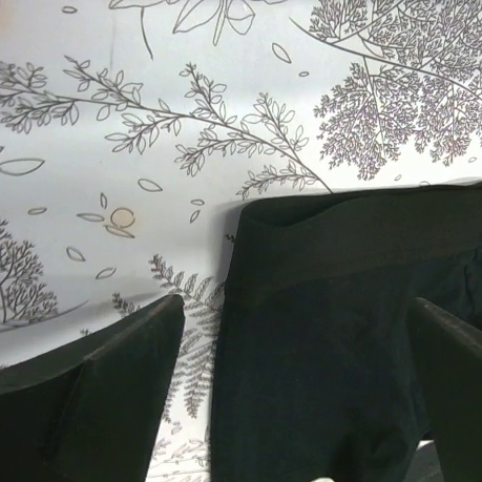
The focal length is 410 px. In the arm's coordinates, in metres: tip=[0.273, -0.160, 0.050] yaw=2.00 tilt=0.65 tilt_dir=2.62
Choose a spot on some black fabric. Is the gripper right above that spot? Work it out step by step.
Black fabric: at (318, 393)
Spot straight below the gripper: (261, 273)
Gap right in the picture ~ 0.033 m
Gap up in the picture ~ -0.092 m
Picture right, in the arm's axes = (cos(yaw), sin(yaw)) = (cos(2.00), sin(2.00)) = (-0.416, 0.909)
Picture up, in the arm's axes = (-sin(yaw), cos(yaw)) = (-0.909, -0.416)
Move = gap right * picture right + gap up * picture up = 0.033 * (-0.416, 0.909) + (-0.092) * (-0.909, -0.416) = (0.070, 0.068) m
Target = tip + move = (0.273, -0.160) + (0.070, 0.068) = (0.343, -0.092) m
Distance to move = sqrt(0.070**2 + 0.068**2) = 0.098 m
Lined up (within 0.02 m)? 0.098 >= 0.02, so no
